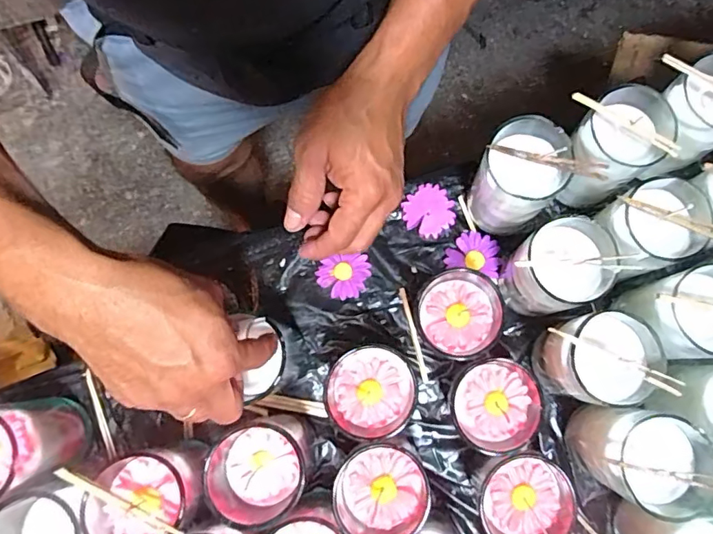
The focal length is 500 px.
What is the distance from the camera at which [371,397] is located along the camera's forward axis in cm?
40.3

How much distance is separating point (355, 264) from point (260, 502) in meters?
0.21

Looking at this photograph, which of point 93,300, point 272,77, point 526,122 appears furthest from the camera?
point 272,77

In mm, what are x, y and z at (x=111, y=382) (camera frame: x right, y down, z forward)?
(-146, 70, 330)

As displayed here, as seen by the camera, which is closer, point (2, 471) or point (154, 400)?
point (154, 400)

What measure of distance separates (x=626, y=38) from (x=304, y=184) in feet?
2.13

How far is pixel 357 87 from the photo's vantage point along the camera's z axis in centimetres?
34.6

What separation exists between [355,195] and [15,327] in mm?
1196

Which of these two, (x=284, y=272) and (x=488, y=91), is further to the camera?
(x=488, y=91)

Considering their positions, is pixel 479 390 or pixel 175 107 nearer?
pixel 479 390

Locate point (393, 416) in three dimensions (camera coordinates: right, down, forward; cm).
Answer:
(3.1, 11.9, 40.2)

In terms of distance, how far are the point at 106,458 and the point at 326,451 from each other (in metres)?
0.19

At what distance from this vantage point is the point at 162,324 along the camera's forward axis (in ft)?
1.02

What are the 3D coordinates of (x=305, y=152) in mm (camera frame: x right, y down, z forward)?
(-34, -80, 355)

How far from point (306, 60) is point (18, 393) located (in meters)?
0.40

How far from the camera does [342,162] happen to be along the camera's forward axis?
0.35m

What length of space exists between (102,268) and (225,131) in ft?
1.23

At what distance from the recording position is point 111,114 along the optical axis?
1.35 metres

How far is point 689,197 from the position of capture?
359mm

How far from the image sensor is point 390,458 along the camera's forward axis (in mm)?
393

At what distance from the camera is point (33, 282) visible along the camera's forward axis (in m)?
0.29

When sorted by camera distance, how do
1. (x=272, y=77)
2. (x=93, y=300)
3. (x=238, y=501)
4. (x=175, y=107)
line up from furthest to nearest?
1. (x=175, y=107)
2. (x=272, y=77)
3. (x=238, y=501)
4. (x=93, y=300)

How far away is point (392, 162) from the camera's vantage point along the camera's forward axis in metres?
0.35
